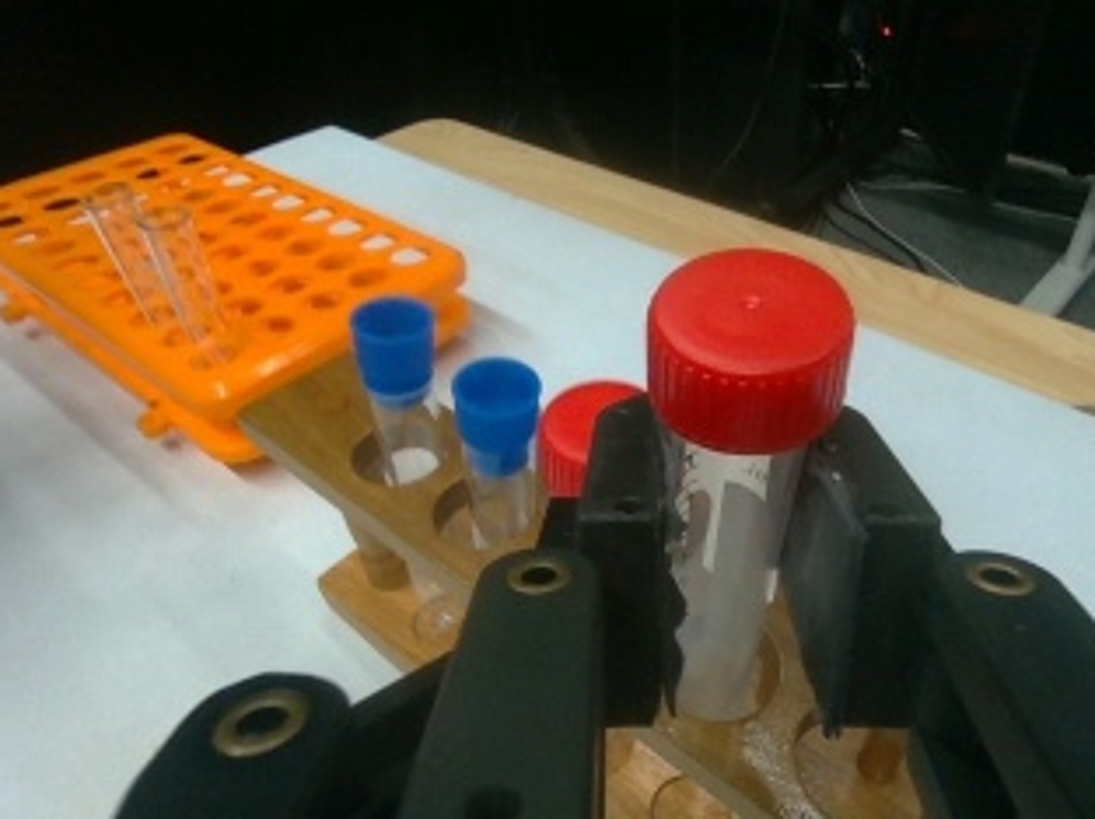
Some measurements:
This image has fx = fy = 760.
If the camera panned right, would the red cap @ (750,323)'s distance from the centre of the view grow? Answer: no
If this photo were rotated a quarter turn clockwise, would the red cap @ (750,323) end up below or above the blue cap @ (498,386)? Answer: below
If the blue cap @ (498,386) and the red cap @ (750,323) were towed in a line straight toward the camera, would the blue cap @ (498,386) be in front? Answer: no
